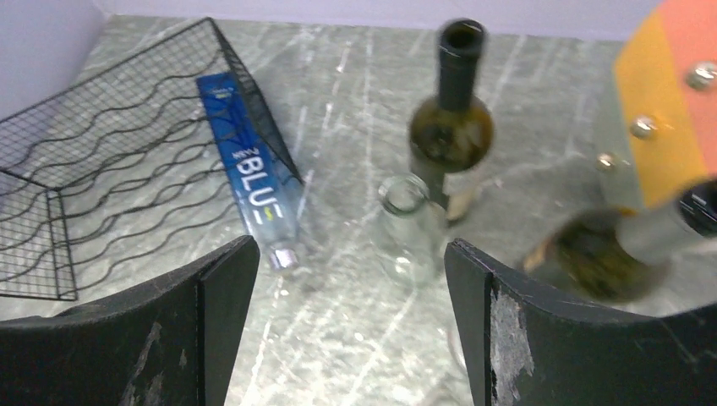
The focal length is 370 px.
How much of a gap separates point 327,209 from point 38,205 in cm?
48.3

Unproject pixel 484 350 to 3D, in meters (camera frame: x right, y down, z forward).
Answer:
(0.033, 0.042, 0.102)

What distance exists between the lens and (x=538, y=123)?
20.01 inches

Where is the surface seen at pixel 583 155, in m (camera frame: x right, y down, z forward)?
(0.290, -0.061, 0.483)

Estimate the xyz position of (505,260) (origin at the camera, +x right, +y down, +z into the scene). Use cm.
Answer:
(17.3, 7.2, 45.2)

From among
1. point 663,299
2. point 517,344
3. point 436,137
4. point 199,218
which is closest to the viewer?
point 517,344

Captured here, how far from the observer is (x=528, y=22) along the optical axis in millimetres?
542

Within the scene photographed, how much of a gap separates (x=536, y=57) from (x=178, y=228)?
0.588 metres

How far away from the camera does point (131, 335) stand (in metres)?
0.071

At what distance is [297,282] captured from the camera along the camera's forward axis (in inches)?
18.90

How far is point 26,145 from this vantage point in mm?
636

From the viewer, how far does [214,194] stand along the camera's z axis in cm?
54.0

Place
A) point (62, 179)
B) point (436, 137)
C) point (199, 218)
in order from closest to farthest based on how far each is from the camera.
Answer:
1. point (436, 137)
2. point (199, 218)
3. point (62, 179)

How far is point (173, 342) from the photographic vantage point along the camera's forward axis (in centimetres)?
8.6

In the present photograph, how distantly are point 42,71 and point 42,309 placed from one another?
1.385 ft

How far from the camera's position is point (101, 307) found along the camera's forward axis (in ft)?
0.259

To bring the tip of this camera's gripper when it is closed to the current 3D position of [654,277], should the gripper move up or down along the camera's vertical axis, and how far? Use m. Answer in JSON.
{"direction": "down", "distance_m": 0.032}

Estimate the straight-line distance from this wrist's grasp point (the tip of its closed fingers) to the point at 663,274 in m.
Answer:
0.227

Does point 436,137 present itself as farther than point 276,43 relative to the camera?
No

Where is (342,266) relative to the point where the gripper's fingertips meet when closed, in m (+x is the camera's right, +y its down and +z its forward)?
(-0.023, 0.067, 0.329)

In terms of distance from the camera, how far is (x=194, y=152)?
1.892ft

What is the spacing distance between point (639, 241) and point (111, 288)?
61.2cm

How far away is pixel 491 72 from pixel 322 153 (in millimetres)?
281

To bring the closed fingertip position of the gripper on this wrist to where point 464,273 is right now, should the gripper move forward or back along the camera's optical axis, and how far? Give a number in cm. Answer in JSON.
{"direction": "back", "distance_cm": 2.8}

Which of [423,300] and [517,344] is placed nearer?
[517,344]

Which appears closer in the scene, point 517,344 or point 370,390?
point 517,344

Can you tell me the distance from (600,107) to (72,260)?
0.759m
